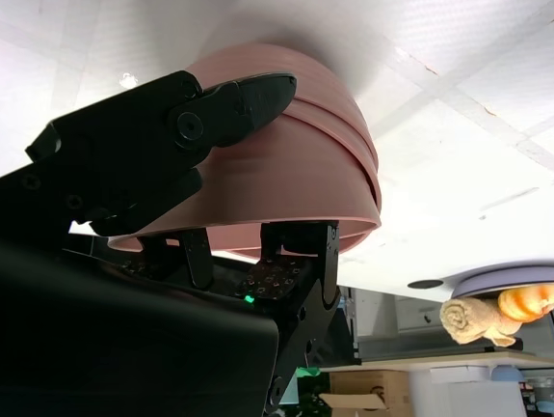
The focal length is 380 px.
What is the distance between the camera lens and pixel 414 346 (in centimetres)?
170.4

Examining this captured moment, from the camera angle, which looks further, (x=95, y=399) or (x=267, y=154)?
(x=267, y=154)

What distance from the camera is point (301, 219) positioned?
12.4 centimetres

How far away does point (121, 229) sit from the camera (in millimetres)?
96

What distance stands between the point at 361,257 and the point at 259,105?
0.414 m

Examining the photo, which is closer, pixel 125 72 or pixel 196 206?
pixel 196 206

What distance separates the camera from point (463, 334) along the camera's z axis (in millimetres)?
538

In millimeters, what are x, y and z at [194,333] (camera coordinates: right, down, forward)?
(-17, 25, 76)

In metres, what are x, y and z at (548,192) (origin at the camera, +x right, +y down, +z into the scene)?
(0.240, -0.014, 0.326)

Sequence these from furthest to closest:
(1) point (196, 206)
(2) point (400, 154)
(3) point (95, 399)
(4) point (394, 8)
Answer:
1. (2) point (400, 154)
2. (4) point (394, 8)
3. (1) point (196, 206)
4. (3) point (95, 399)

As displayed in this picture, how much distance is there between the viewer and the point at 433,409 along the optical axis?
6.133 ft

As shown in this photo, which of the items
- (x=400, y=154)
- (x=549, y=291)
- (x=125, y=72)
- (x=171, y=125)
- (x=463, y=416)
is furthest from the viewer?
(x=463, y=416)

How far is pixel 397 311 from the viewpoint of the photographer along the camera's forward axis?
179.6 centimetres

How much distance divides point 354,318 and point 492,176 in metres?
0.840

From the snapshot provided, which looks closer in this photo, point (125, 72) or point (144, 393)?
point (144, 393)

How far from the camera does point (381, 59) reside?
20.1 centimetres

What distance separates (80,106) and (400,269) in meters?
0.451

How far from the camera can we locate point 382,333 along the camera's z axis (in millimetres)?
1837

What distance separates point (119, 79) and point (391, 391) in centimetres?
203.6

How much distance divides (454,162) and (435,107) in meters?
0.071

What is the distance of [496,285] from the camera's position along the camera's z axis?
505 millimetres

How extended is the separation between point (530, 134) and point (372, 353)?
180.2 centimetres

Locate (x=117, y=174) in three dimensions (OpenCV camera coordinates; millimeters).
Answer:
(-36, -8, 87)
